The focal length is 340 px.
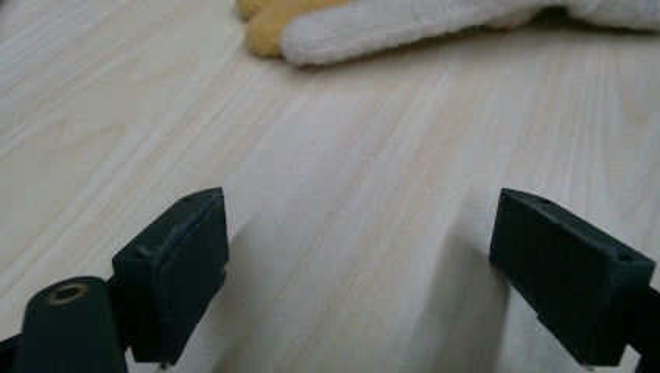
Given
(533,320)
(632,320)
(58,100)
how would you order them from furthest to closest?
(58,100) > (533,320) > (632,320)

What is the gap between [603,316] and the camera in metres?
0.06

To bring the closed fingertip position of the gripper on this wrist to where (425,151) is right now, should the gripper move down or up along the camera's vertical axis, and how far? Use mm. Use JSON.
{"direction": "up", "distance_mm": 20}

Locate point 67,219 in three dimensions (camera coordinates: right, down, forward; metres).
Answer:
(-0.085, 0.011, 0.109)

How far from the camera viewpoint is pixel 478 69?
14.1 centimetres

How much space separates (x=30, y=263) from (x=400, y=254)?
113 millimetres

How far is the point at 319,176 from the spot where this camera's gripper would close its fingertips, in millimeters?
17

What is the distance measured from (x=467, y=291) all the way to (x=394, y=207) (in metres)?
0.03

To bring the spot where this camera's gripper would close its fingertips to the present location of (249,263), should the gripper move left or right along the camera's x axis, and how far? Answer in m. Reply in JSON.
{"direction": "left", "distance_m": 0.034}

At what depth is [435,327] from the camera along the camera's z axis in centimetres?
9.5

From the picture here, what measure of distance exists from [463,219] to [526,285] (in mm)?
33

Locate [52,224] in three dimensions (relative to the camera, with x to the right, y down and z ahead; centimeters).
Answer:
(-9.0, 1.2, 10.8)

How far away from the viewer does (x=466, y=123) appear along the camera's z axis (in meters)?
0.13

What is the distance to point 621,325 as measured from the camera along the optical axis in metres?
0.06

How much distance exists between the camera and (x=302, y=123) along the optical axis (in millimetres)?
127

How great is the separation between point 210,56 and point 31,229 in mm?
90

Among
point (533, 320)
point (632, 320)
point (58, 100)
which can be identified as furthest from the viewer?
point (58, 100)

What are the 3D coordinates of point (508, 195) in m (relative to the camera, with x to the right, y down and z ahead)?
(0.044, 0.002, 0.083)

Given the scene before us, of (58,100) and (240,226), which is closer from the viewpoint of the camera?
(240,226)

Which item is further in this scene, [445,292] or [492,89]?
[492,89]

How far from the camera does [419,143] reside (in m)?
0.12

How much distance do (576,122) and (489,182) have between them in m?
0.05

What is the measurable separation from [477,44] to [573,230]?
109 millimetres

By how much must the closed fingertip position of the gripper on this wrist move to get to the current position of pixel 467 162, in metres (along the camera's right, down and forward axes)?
(0.039, -0.016, 0.006)

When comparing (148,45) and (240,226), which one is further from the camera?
(148,45)

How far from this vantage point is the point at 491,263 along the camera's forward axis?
10.3 cm

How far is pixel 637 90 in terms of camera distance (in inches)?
5.35
